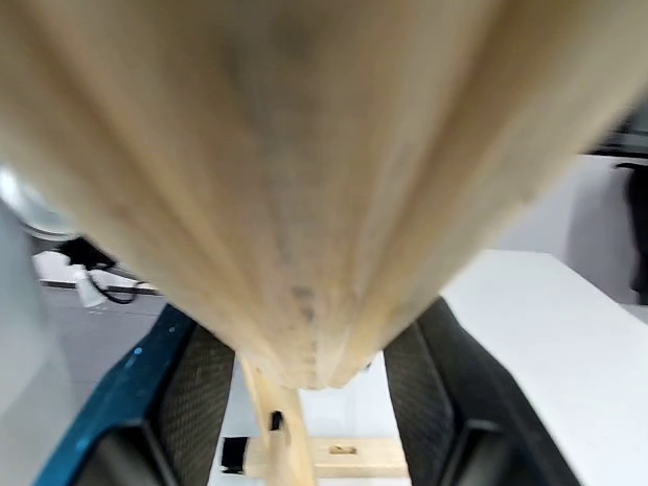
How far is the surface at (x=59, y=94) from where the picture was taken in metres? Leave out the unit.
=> 0.040
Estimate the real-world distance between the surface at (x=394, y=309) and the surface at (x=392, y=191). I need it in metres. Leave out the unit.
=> 0.027
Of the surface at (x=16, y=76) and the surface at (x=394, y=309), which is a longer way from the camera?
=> surface at (x=394, y=309)
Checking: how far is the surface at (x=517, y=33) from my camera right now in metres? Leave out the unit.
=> 0.038
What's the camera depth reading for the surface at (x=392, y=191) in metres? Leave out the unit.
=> 0.047
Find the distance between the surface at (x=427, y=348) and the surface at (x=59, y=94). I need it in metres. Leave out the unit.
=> 0.069
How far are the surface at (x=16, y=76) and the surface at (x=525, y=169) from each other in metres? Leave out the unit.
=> 0.067
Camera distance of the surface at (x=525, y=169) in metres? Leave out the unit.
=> 0.047
